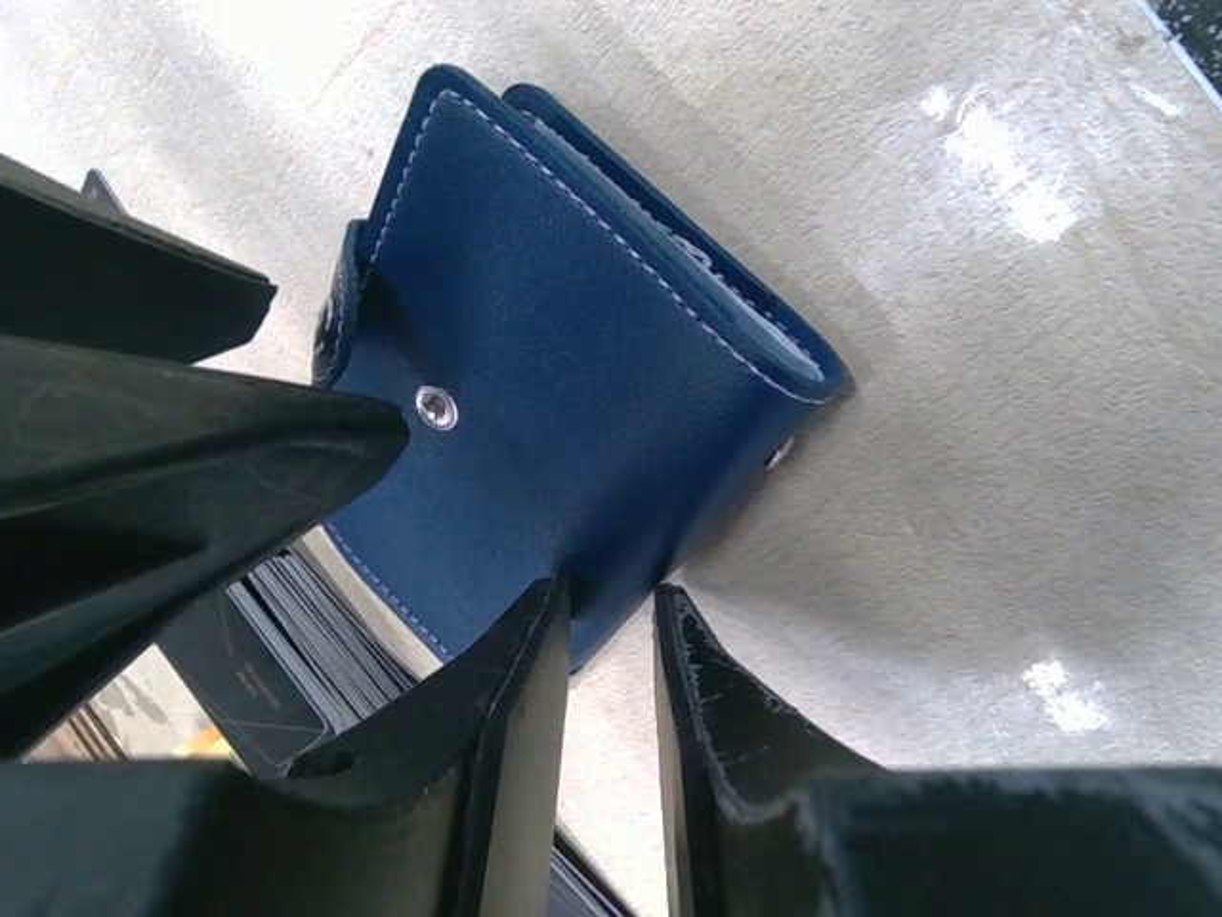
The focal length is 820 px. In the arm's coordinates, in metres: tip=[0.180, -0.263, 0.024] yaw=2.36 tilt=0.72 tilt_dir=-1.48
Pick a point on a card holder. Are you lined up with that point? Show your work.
Card holder: at (604, 373)
Going straight down, the gripper lands at: (610, 600)
Error right in the picture ≈ 0.003 m
Error up in the picture ≈ 0.044 m
Picture right, in the arm's axes = (cos(yaw), sin(yaw)) = (cos(2.36), sin(2.36)) = (-0.710, 0.704)
Picture up, in the arm's axes = (-sin(yaw), cos(yaw)) = (-0.704, -0.710)
Move = error right × picture right + error up × picture up = 0.003 × (-0.710, 0.704) + 0.044 × (-0.704, -0.710) = (-0.033, -0.029) m
New position = tip + move = (0.180, -0.263) + (-0.033, -0.029) = (0.147, -0.292) m
Distance to move = √((-0.033)² + (-0.029)²) = 0.044 m
Lined up (within 0.02 m)? 0.044 ≥ 0.02, so no
